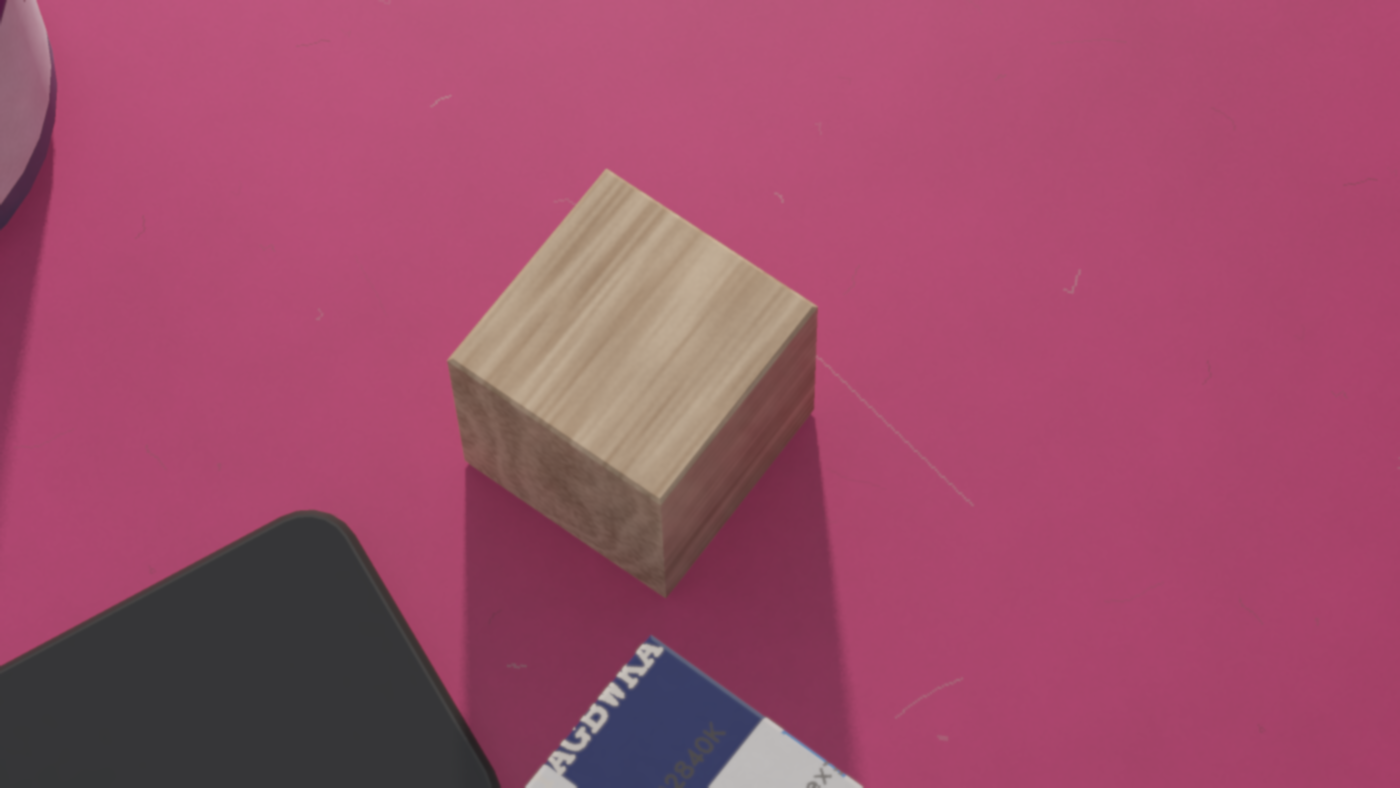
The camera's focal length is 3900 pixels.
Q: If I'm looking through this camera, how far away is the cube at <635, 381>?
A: Approximately 64 cm.
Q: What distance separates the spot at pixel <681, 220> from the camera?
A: Approximately 65 cm.
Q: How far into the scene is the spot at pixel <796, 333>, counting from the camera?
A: Approximately 64 cm.
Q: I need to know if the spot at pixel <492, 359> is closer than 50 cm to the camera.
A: No.
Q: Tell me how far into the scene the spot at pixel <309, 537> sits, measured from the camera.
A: Approximately 66 cm.
